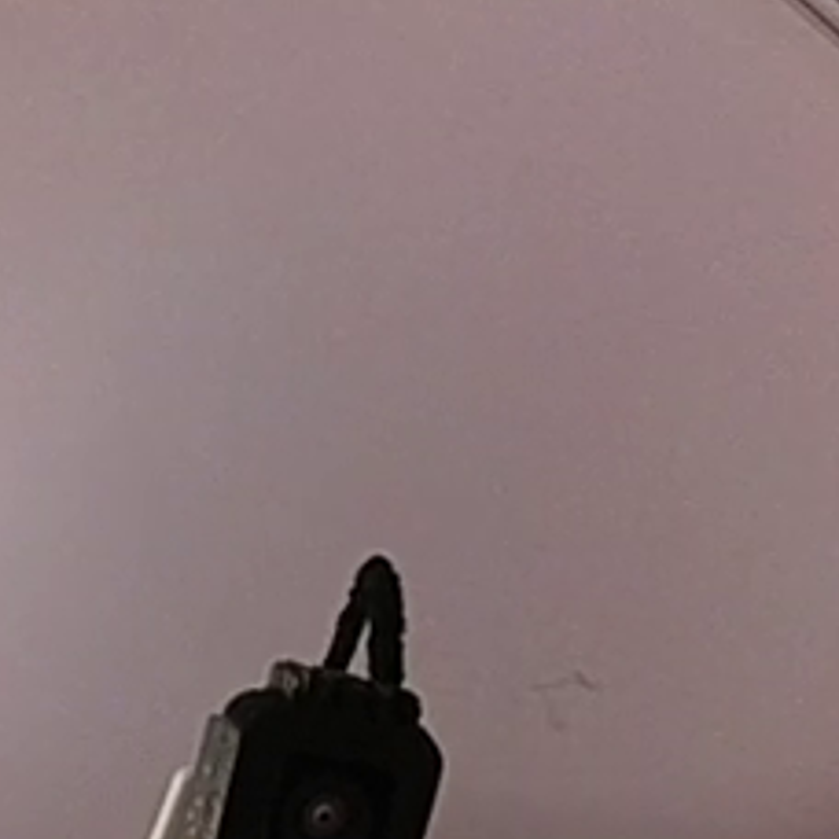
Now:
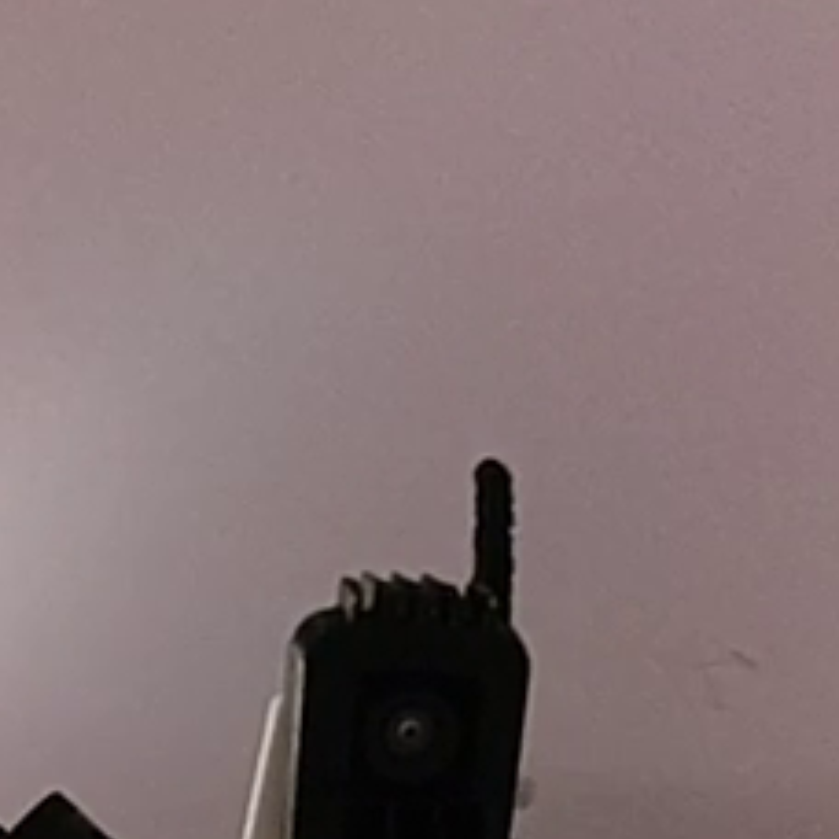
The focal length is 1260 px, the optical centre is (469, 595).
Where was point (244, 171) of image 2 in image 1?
[91, 194]
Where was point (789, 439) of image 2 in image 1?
[628, 462]
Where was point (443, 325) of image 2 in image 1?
[284, 349]
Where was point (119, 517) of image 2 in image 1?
out of view
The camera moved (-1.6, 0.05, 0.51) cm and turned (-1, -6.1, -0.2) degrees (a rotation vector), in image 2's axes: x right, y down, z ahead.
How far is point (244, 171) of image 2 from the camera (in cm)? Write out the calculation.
Same point in image 1: (91, 194)
Lens distortion: too large to triangulate
Depth by eye ~ 74.0 cm
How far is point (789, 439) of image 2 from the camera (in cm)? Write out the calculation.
Same point in image 1: (628, 462)
Lens distortion: too large to triangulate
Depth by eye ~ 73.6 cm
